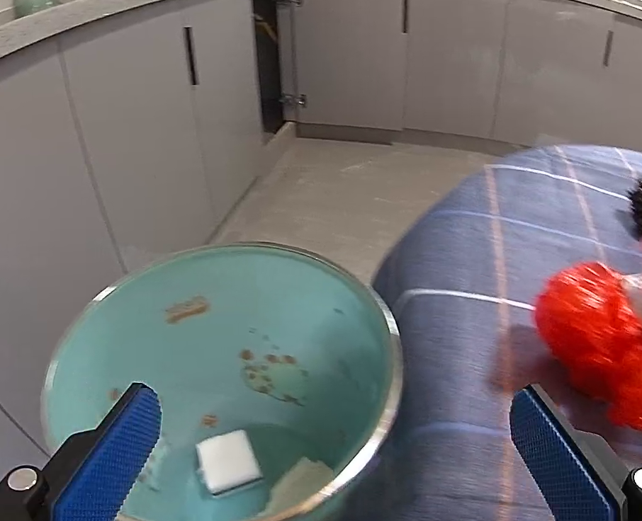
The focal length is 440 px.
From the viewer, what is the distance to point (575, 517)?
2.63 inches

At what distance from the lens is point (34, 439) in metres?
0.600

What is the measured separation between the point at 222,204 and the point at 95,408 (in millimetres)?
1034

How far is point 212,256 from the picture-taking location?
0.329m

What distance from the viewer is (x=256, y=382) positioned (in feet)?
1.342

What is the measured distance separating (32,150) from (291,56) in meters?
1.347

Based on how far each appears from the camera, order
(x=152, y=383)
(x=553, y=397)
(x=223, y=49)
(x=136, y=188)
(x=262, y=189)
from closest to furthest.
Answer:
(x=553, y=397), (x=152, y=383), (x=136, y=188), (x=223, y=49), (x=262, y=189)

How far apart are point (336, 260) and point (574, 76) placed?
1205 millimetres

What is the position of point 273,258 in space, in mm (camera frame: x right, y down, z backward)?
(-35, -2, -322)

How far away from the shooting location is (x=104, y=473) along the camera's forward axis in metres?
0.077

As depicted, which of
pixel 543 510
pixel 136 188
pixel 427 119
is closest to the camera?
pixel 543 510

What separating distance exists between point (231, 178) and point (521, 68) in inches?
46.35

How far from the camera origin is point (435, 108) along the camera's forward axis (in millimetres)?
1677

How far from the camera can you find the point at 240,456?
389mm

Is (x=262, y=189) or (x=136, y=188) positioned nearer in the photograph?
(x=136, y=188)

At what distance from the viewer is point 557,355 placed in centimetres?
19.2

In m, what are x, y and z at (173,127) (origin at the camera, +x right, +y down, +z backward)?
(-0.339, -0.305, -0.935)

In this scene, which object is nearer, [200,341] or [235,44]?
[200,341]

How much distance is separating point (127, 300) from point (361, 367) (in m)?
0.180

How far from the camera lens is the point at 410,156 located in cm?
174.8

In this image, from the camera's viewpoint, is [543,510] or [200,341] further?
[200,341]

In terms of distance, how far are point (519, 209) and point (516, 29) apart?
1.455m

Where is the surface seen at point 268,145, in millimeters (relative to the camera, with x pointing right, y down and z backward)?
(-203, -441, -1632)
